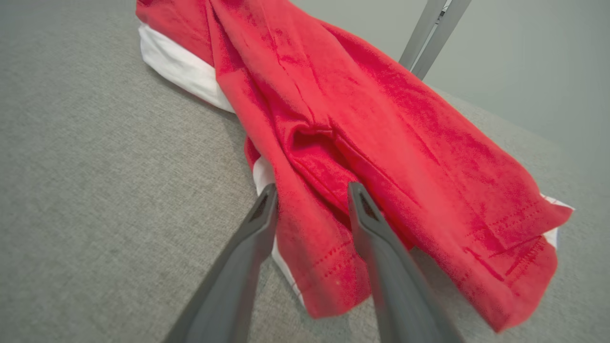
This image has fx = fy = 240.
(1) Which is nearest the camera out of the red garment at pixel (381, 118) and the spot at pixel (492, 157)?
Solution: the red garment at pixel (381, 118)
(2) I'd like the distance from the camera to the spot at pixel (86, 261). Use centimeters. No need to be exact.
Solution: 11 centimeters
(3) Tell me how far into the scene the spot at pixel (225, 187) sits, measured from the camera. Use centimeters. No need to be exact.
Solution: 14 centimeters
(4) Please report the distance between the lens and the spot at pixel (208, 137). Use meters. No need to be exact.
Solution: 0.16 meters
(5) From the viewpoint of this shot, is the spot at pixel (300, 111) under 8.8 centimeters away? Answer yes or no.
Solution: no
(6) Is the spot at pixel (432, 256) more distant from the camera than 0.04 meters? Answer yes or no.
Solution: yes
